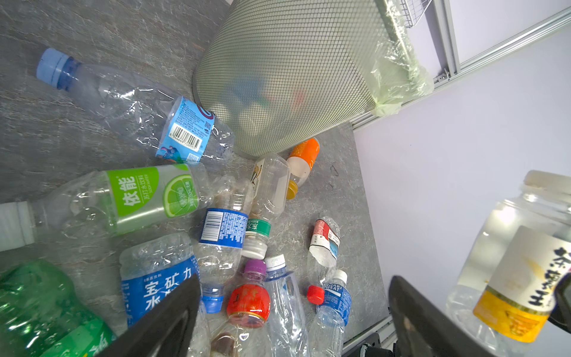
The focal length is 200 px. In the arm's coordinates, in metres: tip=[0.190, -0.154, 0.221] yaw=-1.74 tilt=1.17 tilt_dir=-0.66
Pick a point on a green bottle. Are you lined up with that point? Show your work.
Green bottle: pixel (52, 314)
Going straight down, the gripper lands at: (141, 291)
Gap right in the picture ≈ -0.065 m
Gap up in the picture ≈ -0.012 m
Picture right, in the arm's axes = (cos(yaw), sin(yaw)) = (cos(-1.74), sin(-1.74)) = (-0.168, -0.986)
Picture up, in the arm's axes = (-sin(yaw), cos(yaw)) = (0.986, -0.168)
Move = gap right × picture right + gap up × picture up = -0.065 × (-0.168, -0.986) + (-0.012) × (0.986, -0.168) = (-0.001, 0.066) m
Target = tip + move = (0.190, -0.154) + (-0.001, 0.066) = (0.189, -0.088) m
Distance to move = √((-0.001)² + 0.066²) = 0.066 m
Lined up (within 0.02 m)? 0.066 ≥ 0.02, so no
